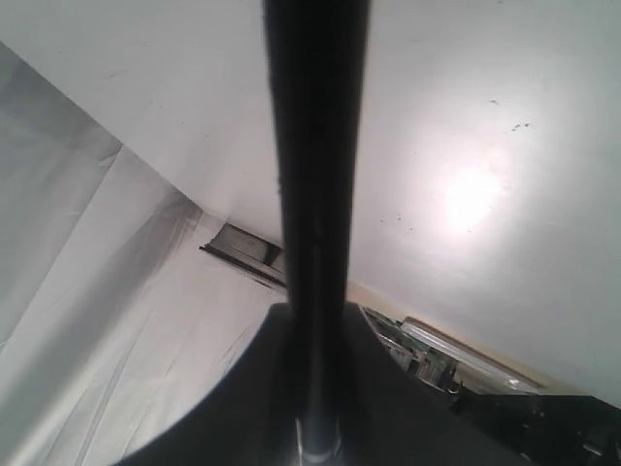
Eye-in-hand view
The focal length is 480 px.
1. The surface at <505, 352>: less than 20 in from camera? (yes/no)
no
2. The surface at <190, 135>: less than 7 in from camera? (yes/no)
no
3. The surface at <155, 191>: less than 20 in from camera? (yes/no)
no
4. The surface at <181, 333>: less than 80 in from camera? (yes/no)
yes
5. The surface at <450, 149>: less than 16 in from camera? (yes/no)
yes
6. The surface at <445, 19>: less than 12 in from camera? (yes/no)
yes
